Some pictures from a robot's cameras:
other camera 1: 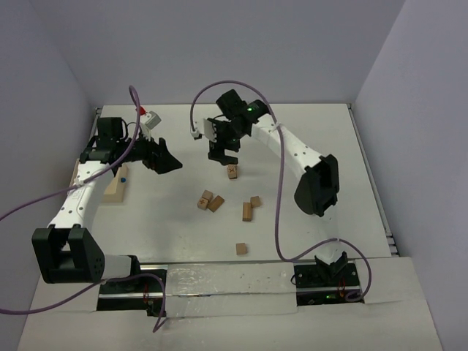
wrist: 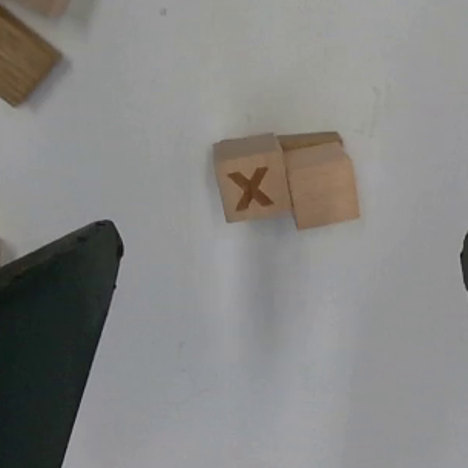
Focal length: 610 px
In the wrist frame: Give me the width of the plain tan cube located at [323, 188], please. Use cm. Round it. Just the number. 3
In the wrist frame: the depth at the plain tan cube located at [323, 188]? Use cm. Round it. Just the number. 27
